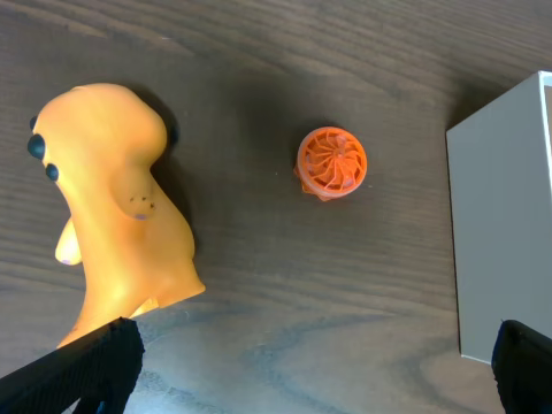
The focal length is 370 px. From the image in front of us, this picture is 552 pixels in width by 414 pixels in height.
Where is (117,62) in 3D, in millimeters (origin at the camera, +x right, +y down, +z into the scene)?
(-114, -105, 282)

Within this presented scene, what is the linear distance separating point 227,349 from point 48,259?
12.7 centimetres

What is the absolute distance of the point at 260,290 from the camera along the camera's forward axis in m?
0.27

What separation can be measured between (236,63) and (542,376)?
282 millimetres

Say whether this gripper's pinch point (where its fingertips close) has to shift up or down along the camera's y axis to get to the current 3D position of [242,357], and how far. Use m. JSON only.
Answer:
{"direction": "down", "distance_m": 0.067}

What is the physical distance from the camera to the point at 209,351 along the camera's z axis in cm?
25.2

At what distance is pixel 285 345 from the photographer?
10.23 inches

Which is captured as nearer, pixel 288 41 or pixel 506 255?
pixel 506 255

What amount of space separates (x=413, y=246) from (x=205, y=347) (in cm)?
17.1

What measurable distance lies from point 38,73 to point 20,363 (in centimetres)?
18.9

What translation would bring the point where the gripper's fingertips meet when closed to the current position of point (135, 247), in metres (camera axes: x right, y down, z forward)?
(-0.079, -0.013, 0.100)

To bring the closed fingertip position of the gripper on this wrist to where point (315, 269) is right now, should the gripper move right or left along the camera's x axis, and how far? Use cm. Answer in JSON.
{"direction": "right", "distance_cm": 2.1}

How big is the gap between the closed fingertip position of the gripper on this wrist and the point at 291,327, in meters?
0.18

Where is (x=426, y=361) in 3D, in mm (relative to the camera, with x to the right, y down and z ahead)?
(114, 117, 272)

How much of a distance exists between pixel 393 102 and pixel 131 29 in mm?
214

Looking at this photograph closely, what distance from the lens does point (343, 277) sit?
0.28m

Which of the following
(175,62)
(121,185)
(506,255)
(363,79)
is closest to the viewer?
(121,185)

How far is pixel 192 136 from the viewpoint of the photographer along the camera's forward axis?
27.9 centimetres

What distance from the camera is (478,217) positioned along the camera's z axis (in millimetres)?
265

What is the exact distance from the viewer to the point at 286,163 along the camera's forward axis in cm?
28.6

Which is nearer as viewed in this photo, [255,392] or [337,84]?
[255,392]

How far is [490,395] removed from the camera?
274 mm

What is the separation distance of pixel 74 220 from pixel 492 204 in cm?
26.4

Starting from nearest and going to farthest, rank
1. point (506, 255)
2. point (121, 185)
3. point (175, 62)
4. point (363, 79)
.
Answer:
1. point (121, 185)
2. point (506, 255)
3. point (175, 62)
4. point (363, 79)

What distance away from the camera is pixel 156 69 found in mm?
285

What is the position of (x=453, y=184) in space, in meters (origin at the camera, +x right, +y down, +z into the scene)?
(0.149, -0.019, 0.299)
